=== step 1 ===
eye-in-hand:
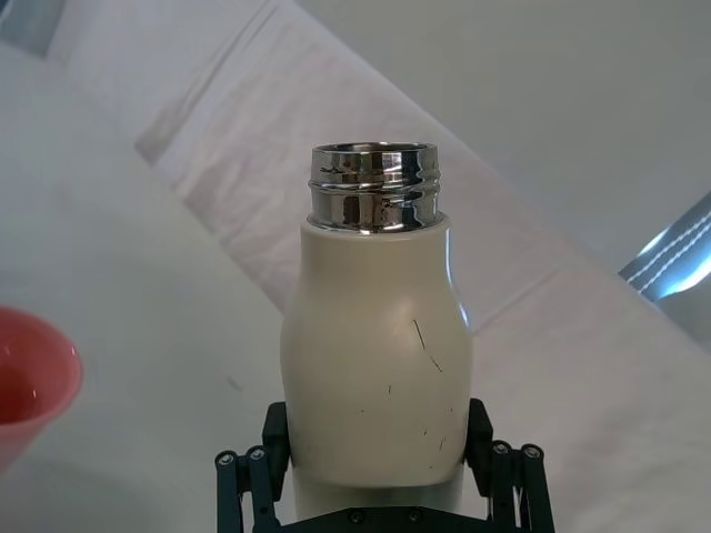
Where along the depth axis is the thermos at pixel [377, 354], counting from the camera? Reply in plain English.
From where the picture was taken, the thermos at pixel [377, 354] is about 0.131m away.
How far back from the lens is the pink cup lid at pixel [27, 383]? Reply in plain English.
From the lens, the pink cup lid at pixel [27, 383] is about 0.206m away.
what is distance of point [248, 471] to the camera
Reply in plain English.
Point [248, 471] lies at roughly 0.148m from the camera.
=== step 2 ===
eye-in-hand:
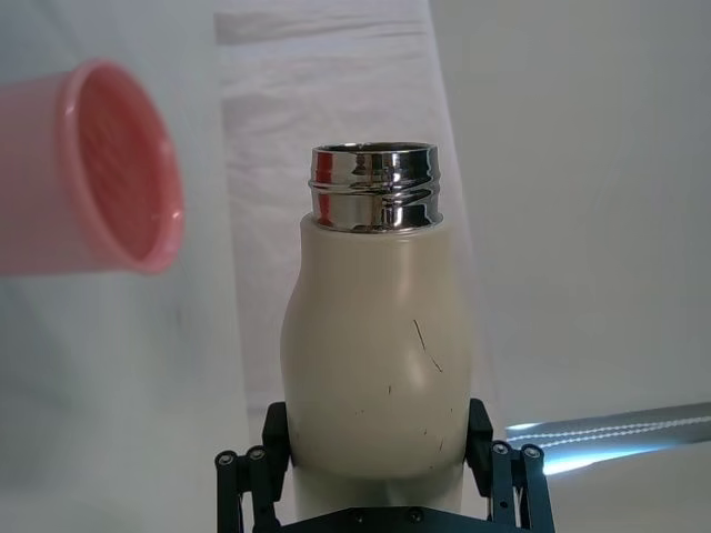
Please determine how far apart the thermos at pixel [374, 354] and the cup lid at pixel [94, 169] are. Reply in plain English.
The Euclidean distance from the thermos at pixel [374, 354] to the cup lid at pixel [94, 169] measures 0.122m.
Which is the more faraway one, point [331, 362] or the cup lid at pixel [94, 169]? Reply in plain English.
Seen from the camera, of point [331, 362] and the cup lid at pixel [94, 169] the further one is the cup lid at pixel [94, 169].
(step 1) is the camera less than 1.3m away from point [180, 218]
Yes.
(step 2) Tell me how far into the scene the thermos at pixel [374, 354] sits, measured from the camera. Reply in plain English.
The camera is separated from the thermos at pixel [374, 354] by 0.132m.
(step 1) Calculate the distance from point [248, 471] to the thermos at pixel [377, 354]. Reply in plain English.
The estimated distance from the thermos at pixel [377, 354] to point [248, 471] is 0.063m.
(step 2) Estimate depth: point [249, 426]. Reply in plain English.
Seen from the camera, point [249, 426] lies at a depth of 0.512m.
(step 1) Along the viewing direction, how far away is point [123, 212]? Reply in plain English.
The distance between the lens and point [123, 212] is 0.500m.
